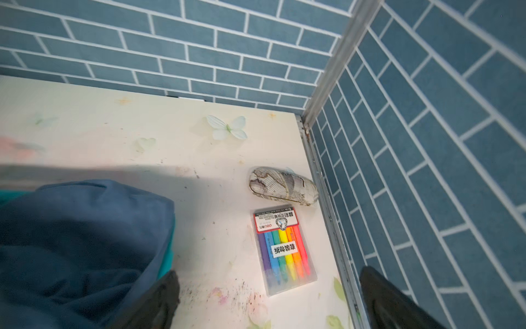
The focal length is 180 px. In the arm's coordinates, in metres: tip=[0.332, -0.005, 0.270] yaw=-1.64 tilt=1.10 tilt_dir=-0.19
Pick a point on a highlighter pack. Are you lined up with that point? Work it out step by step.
Highlighter pack: at (282, 247)
Spot straight below the gripper: (229, 301)
Gap right in the picture ≈ 0.091 m
Gap up in the picture ≈ 0.084 m
Picture right, in the arm's axes = (cos(yaw), sin(yaw)) = (cos(-1.64), sin(-1.64)) = (-0.069, -0.998)
Picture up, in the arm's axes = (-sin(yaw), cos(yaw)) = (0.998, -0.069)
Move = gap right × picture right + gap up × picture up = 0.091 × (-0.069, -0.998) + 0.084 × (0.998, -0.069) = (0.078, -0.097) m
Target = tip + move = (0.332, -0.005) + (0.078, -0.097) = (0.410, -0.102) m
Length of the move = √(0.078² + (-0.097)²) = 0.124 m
Lined up (within 0.02 m)? 0.124 ≥ 0.02, so no
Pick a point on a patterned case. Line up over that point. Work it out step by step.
Patterned case: at (281, 185)
Spot straight below the gripper: (229, 301)
Gap right in the picture ≈ 0.086 m
Gap up in the picture ≈ 0.196 m
Picture right, in the arm's axes = (cos(yaw), sin(yaw)) = (cos(-1.64), sin(-1.64)) = (-0.069, -0.998)
Picture up, in the arm's axes = (-sin(yaw), cos(yaw)) = (0.998, -0.069)
Move = gap right × picture right + gap up × picture up = 0.086 × (-0.069, -0.998) + 0.196 × (0.998, -0.069) = (0.190, -0.099) m
Target = tip + move = (0.332, -0.005) + (0.190, -0.099) = (0.522, -0.104) m
Length of the move = √(0.190² + (-0.099)²) = 0.214 m
Already lined up (within 0.02 m)? 0.214 ≥ 0.02, so no
